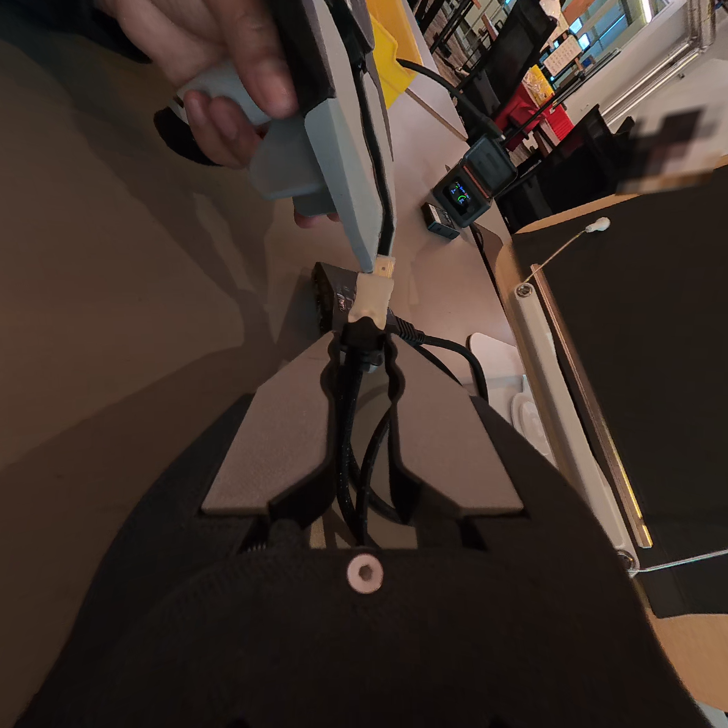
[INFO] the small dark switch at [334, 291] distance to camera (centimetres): 20.8
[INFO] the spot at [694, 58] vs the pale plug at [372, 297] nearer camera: pale plug at [372, 297]
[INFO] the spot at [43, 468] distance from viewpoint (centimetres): 11.6
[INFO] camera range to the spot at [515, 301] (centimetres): 25.4
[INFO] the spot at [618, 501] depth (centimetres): 20.0
